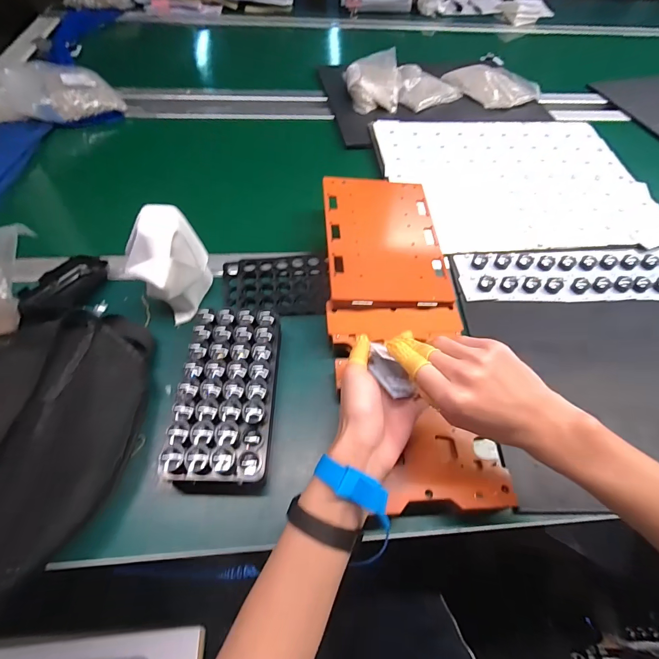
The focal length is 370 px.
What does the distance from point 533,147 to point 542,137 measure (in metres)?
0.05

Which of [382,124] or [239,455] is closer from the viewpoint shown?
[239,455]

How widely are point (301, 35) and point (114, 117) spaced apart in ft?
3.46

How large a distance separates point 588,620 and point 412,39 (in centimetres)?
157.2

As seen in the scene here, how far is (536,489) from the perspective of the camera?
397 millimetres

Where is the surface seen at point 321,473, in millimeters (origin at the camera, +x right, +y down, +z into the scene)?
(-7, 117, 302)

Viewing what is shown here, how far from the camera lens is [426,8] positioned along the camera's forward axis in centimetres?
113.7

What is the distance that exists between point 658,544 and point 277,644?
0.969 ft

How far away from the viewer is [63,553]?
323 millimetres

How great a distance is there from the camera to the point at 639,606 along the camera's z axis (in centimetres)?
74.6

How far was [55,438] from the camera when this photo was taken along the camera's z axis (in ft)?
1.22

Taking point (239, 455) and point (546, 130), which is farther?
point (546, 130)

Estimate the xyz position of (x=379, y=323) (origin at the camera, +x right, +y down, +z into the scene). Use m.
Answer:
(0.062, -0.008, 0.464)

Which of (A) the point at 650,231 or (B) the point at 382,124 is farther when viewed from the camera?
(B) the point at 382,124

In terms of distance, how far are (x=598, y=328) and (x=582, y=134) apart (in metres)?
0.47

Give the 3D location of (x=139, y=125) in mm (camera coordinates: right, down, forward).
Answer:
(-405, -433, 787)

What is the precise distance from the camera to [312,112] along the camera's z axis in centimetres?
80.3

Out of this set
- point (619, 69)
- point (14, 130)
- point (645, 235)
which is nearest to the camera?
point (645, 235)

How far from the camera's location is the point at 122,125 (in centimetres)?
77.5

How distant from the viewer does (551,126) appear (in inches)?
31.00

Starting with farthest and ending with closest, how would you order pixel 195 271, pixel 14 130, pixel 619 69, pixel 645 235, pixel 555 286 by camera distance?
pixel 619 69
pixel 14 130
pixel 645 235
pixel 555 286
pixel 195 271

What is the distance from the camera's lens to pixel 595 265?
563 mm

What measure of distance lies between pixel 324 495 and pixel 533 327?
20.99 inches
